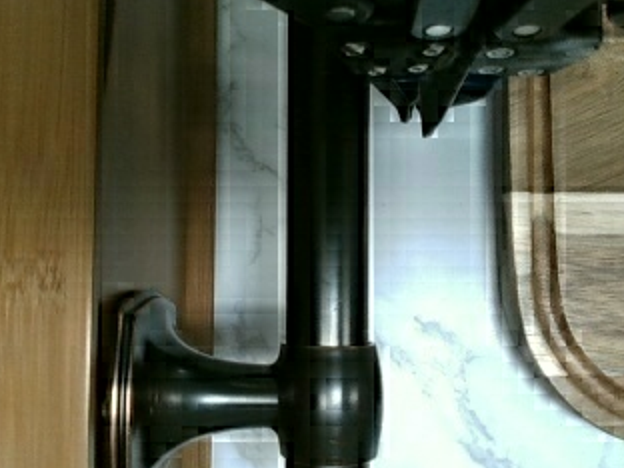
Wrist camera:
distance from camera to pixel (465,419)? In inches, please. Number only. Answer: 8.8
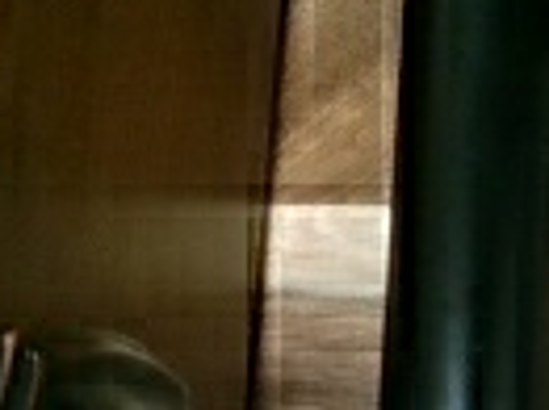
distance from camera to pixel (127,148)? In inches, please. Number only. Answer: 7.3
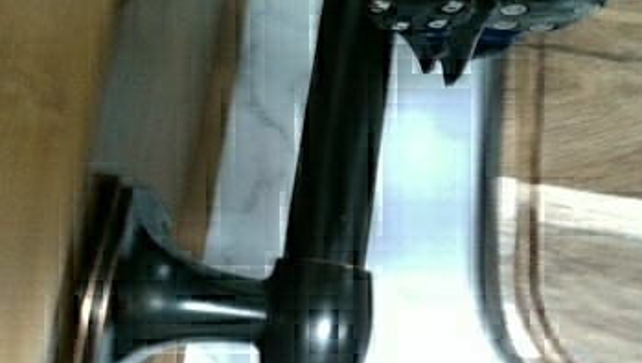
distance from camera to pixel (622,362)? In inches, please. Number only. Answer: 8.0
